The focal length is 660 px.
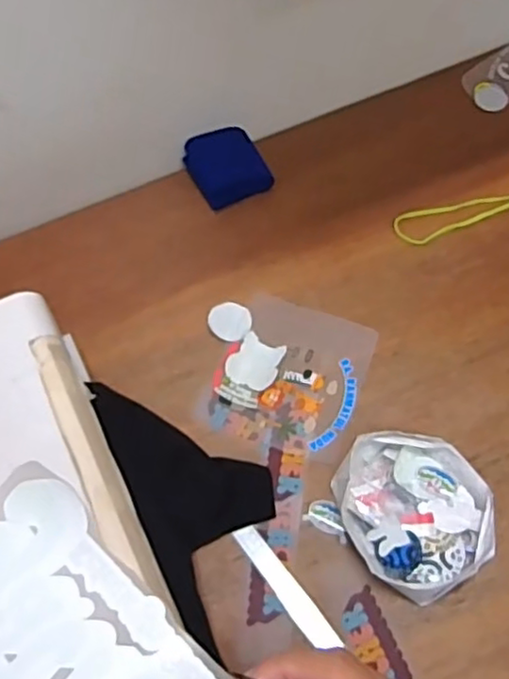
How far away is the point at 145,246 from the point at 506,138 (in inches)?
23.90

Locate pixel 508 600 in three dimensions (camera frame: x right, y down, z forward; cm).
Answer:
(29.4, 30.2, 73.6)

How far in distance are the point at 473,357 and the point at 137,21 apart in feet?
2.166

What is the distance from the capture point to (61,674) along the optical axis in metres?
0.246

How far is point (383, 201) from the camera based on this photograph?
1.022 metres

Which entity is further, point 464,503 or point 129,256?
point 129,256

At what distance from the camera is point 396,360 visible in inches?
35.17

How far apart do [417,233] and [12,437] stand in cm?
63.5

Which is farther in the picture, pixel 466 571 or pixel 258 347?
pixel 258 347

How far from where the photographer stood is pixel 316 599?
0.741 m

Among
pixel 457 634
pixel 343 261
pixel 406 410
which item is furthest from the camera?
pixel 343 261

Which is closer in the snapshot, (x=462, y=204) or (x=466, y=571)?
(x=466, y=571)

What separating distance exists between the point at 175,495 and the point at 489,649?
40.0cm

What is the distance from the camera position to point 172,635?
0.252m

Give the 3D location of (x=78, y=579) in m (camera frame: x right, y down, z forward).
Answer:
(-0.073, 0.100, 0.272)

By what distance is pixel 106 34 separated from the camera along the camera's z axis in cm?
94.8

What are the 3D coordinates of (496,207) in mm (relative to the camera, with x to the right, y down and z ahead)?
(371, -201, 1008)

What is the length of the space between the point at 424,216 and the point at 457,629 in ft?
1.926

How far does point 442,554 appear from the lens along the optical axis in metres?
0.750

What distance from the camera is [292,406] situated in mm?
868

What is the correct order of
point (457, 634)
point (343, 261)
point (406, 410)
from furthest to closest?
point (343, 261) → point (406, 410) → point (457, 634)

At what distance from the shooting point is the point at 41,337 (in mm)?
740

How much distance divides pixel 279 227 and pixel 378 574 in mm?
528
